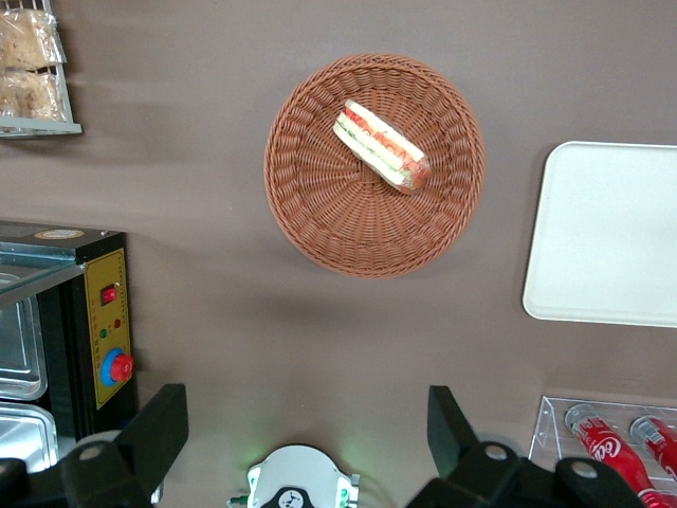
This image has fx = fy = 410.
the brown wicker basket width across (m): 0.289
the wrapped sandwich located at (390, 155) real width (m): 0.051
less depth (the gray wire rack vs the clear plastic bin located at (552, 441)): gray wire rack
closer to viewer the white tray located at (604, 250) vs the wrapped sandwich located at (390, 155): wrapped sandwich
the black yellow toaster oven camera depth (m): 0.564
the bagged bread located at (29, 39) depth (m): 0.540
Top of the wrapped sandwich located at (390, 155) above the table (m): 0.135
